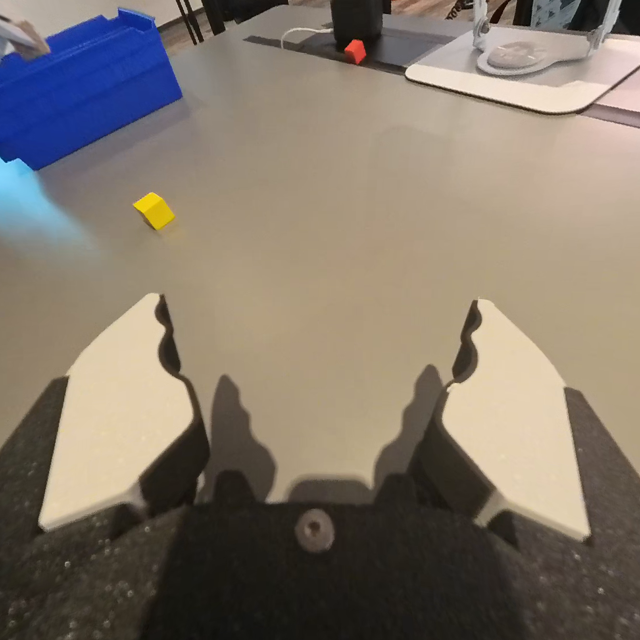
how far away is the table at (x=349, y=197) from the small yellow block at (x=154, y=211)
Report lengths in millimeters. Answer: 200 mm
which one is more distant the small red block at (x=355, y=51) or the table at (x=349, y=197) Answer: the small red block
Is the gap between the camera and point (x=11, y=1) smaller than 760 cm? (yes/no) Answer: yes
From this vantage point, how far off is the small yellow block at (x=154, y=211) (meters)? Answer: 0.32 m
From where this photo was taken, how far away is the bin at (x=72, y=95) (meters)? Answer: 0.45 m
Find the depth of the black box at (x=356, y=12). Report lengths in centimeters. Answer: 49 cm
